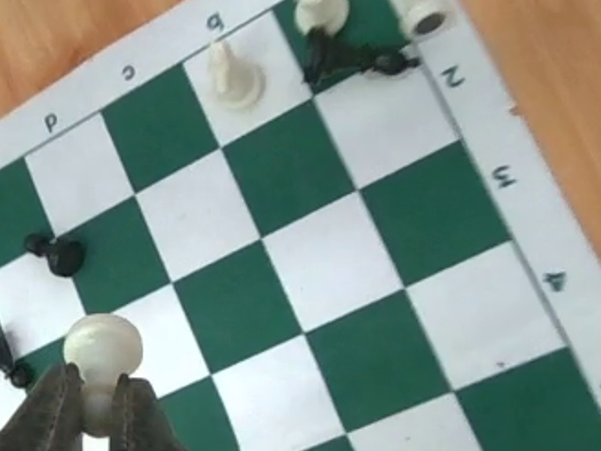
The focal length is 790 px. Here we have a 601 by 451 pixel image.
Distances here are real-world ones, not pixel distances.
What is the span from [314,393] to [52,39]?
17.3 centimetres

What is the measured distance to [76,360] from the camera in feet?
0.504

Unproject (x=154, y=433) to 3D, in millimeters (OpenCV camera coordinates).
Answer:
(-20, 28, 104)

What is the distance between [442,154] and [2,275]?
17.2cm

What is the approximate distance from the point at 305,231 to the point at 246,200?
2.4 centimetres

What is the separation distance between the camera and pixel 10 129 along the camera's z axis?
309mm

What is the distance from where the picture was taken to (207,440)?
0.280 m

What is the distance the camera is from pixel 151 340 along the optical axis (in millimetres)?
289

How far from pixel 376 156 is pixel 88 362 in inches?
6.15

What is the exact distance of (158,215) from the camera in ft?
0.964

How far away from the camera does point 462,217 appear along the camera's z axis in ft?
0.903

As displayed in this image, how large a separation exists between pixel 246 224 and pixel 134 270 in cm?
4.6

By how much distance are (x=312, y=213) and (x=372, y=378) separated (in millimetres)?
60

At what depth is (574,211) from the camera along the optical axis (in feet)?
0.889

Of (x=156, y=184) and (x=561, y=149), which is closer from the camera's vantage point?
(x=561, y=149)

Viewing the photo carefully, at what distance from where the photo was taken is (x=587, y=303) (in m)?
0.265

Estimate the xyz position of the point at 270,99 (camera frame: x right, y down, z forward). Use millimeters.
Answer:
(-12, -45, 291)

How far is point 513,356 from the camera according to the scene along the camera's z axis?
0.267 m

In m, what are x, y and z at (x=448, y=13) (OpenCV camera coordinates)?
(0.046, -0.068, 0.279)
